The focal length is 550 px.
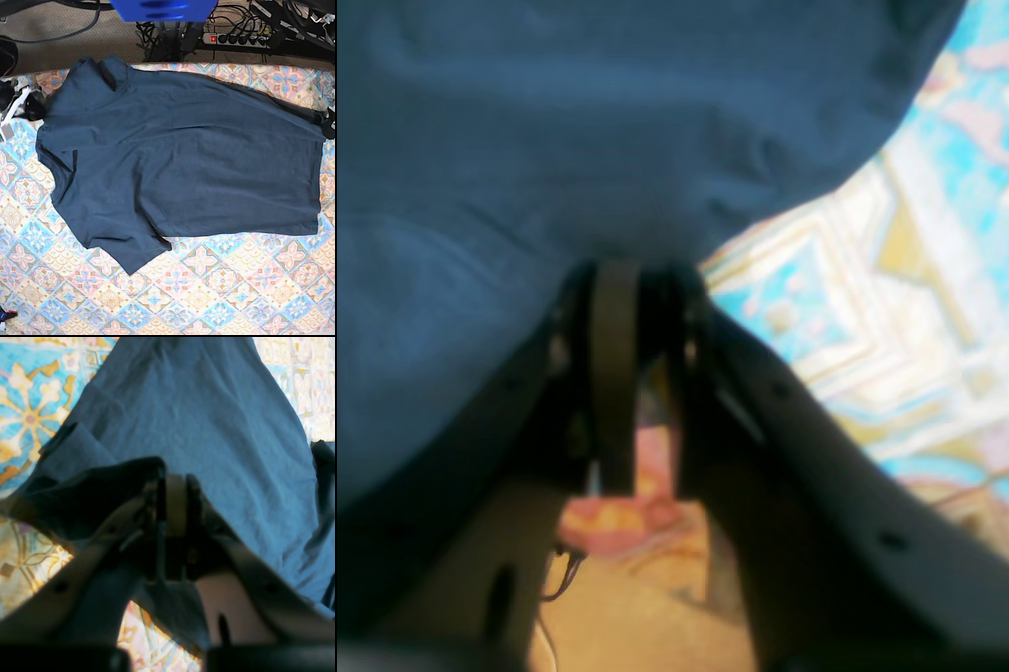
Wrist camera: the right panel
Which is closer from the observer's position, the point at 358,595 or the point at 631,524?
the point at 358,595

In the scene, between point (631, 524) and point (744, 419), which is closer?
point (744, 419)

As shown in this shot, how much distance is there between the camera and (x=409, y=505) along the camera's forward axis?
59 mm

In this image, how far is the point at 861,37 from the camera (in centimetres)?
13.2

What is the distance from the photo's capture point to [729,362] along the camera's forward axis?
0.086 metres

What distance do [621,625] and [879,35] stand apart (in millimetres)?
1062

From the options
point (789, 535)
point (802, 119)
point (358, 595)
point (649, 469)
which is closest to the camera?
point (358, 595)

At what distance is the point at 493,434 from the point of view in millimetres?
72

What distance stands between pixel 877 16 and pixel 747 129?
42 millimetres

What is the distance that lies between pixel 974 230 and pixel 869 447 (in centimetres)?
6.1

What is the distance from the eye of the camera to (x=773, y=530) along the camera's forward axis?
0.240 feet

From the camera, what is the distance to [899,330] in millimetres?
146

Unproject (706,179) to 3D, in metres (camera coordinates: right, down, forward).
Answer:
(0.008, -0.039, 0.137)

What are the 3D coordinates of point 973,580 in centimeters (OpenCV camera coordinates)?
(2.8, 2.3, 5.3)

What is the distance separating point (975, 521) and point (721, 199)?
105 millimetres

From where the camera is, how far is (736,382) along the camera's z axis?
0.083m

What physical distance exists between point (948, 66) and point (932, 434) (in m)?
0.092

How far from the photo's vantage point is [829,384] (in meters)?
0.152

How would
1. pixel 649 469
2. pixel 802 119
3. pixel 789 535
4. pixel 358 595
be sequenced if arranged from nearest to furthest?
1. pixel 358 595
2. pixel 789 535
3. pixel 802 119
4. pixel 649 469

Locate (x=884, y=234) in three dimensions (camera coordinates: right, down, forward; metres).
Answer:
(0.054, -0.026, 0.145)

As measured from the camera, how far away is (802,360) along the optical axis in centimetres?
15.4

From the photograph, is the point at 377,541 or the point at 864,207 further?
the point at 864,207

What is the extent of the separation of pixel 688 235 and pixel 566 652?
1.117 m
